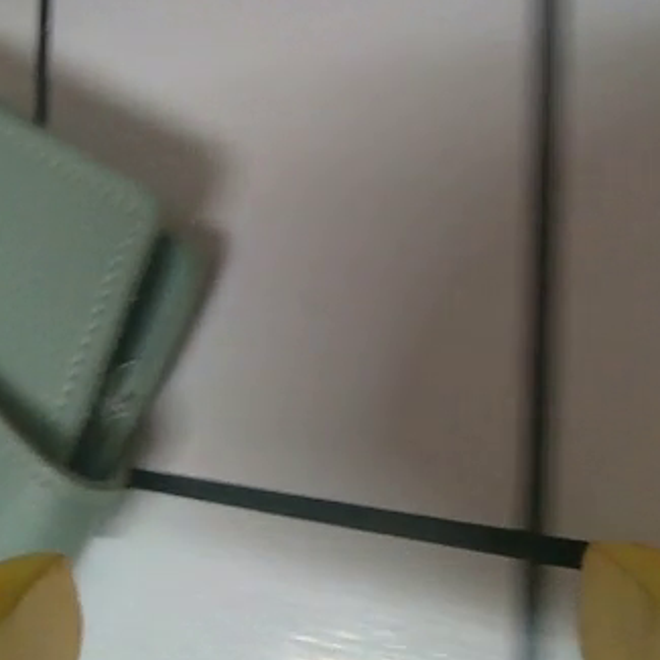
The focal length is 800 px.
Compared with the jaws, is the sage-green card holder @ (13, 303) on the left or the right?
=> Left, no doubt.
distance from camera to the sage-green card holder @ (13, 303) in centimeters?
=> 13.9 cm.
